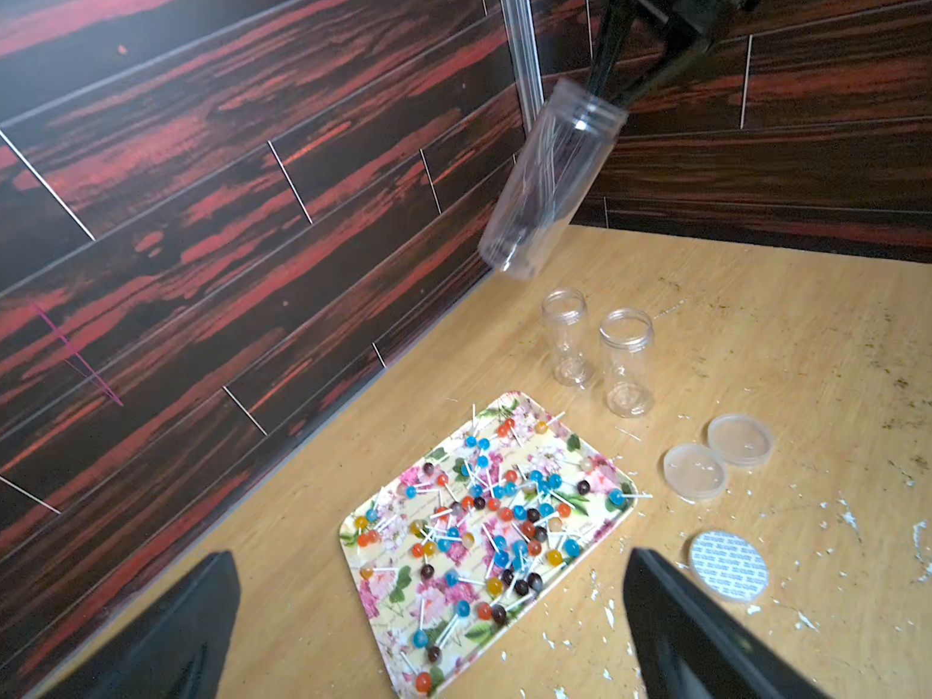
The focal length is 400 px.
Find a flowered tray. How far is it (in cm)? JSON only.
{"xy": [375, 597], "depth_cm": 43.3}
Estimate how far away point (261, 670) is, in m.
0.426
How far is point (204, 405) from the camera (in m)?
0.555
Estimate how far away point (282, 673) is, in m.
0.416
